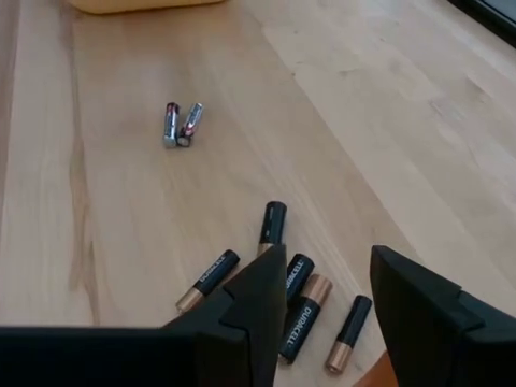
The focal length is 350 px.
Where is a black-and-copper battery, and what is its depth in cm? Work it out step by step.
Pixel: (225, 263)
Opposite edges: (178, 311), (236, 253)
Size in pixels = √((236 − 178)² + (311 − 253)²) = 82 px
Actual size ≈ 4.3 cm
Depth = focal length × actual size / size in pixels = 350 × 4.3 / 82 = 18.4 cm
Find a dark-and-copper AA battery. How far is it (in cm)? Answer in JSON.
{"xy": [303, 313], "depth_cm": 18.4}
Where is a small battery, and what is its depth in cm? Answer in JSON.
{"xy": [172, 106], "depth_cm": 27.3}
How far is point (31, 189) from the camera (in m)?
0.22
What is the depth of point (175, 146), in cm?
26.0
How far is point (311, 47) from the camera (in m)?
0.37
